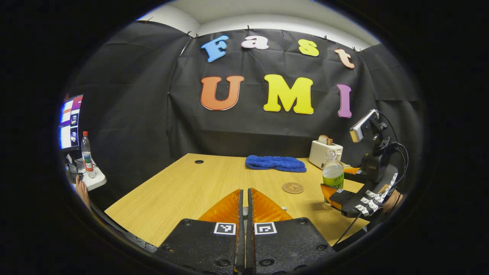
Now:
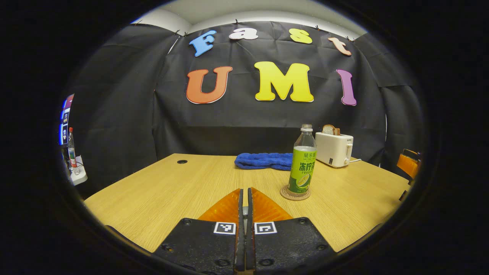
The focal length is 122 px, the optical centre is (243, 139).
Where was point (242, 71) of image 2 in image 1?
[252, 82]
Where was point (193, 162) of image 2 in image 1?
[209, 162]
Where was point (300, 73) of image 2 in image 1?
[304, 87]
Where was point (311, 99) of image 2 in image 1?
[311, 111]
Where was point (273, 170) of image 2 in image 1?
[277, 171]
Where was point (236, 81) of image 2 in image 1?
[247, 91]
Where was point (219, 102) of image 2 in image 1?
[232, 110]
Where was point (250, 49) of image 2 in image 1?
[261, 59]
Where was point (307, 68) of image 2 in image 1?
[311, 82]
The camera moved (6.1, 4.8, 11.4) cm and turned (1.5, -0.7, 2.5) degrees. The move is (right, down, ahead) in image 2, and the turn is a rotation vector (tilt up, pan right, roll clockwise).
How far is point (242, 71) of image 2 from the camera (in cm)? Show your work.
In image 1: (252, 82)
Lens distortion: too large to triangulate
Depth by eye ≈ 63.0 cm
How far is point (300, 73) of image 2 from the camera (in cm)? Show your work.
In image 1: (304, 87)
Lens distortion: too large to triangulate
Depth by eye ≈ 56.5 cm
